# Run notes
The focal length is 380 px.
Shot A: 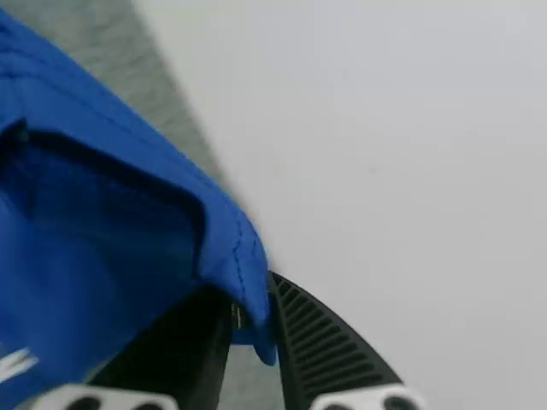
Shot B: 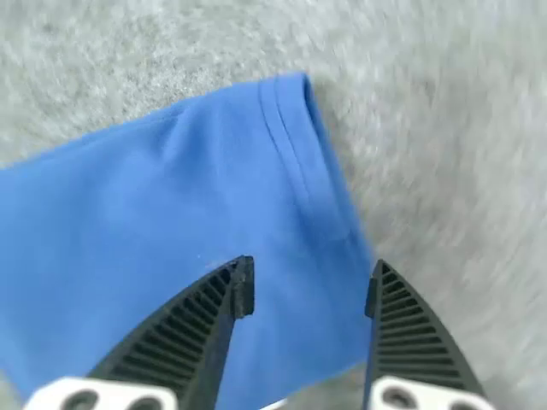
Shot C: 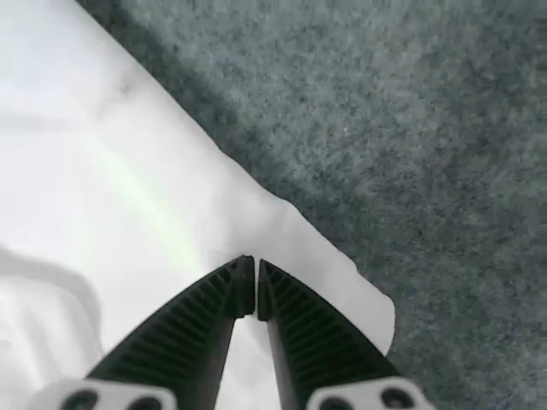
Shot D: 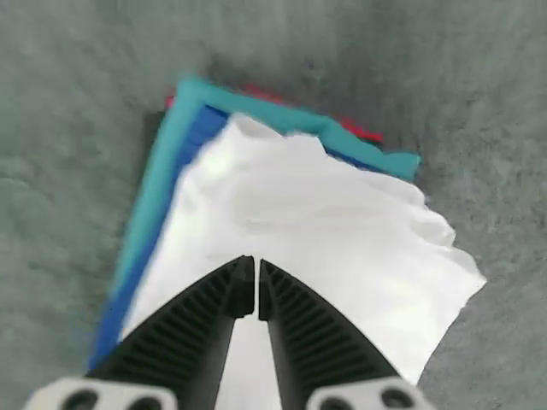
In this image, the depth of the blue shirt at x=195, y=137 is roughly 202mm.
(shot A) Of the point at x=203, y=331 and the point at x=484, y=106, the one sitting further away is the point at x=484, y=106.
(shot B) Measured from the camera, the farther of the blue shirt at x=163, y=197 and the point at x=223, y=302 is the blue shirt at x=163, y=197.
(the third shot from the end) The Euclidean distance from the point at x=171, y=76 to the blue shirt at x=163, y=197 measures 57mm.
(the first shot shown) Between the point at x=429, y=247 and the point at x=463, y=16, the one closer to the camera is the point at x=463, y=16.
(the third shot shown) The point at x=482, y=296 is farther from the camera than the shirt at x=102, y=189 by 28mm.
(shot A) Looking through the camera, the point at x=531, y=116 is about 256mm away.
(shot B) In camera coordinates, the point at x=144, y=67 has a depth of 178mm.
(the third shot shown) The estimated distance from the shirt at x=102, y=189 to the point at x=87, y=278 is 35mm.
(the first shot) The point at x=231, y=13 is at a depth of 283mm.
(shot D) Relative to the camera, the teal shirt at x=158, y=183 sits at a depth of 202mm.
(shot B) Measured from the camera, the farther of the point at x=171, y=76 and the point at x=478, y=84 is the point at x=478, y=84.
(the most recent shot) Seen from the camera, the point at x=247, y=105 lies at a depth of 205mm.
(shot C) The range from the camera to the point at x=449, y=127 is 143mm.
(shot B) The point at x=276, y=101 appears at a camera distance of 190mm.
